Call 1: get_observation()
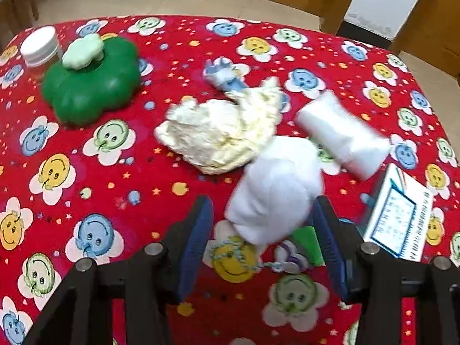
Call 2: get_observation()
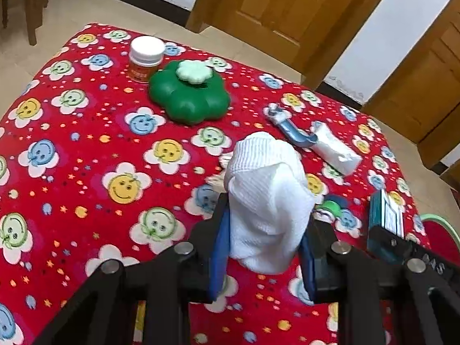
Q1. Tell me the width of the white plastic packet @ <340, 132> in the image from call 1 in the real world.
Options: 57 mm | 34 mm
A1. 34 mm

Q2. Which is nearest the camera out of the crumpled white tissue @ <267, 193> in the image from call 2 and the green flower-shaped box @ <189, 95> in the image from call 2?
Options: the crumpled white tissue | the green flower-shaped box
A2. the crumpled white tissue

